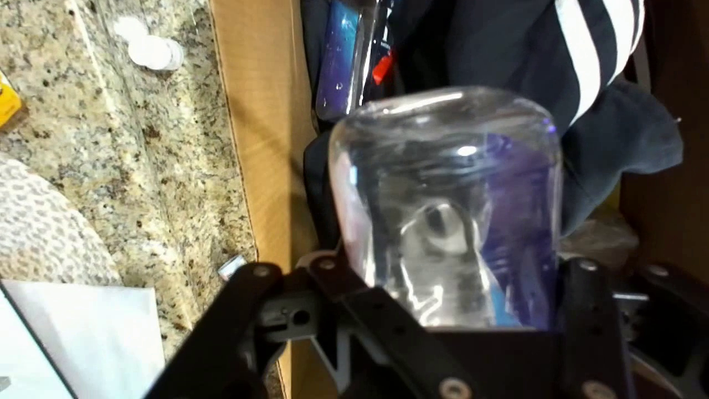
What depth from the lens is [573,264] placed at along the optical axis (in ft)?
0.410

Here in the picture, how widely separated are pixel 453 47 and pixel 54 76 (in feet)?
1.209

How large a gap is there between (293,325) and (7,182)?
45.5cm

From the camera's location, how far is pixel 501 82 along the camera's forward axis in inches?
12.81

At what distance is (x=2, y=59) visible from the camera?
0.383 m

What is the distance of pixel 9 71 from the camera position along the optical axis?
1.264 feet

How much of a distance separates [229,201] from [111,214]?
139 mm

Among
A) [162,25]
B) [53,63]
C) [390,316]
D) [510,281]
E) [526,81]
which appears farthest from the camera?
[162,25]

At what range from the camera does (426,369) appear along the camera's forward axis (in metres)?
0.074

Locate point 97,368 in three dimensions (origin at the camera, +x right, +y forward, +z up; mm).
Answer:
(-295, 462, -191)

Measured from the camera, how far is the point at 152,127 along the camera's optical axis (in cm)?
45.2

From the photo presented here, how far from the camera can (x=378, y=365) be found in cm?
8.3

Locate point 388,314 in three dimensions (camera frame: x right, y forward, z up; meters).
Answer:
(0.007, 0.093, -0.026)

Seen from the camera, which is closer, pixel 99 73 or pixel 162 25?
pixel 99 73

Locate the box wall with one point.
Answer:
(271, 138)

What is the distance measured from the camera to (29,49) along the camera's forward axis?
38.0cm

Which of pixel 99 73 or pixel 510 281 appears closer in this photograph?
pixel 510 281

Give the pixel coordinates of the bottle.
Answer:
(442, 167)

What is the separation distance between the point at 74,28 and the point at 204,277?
292mm
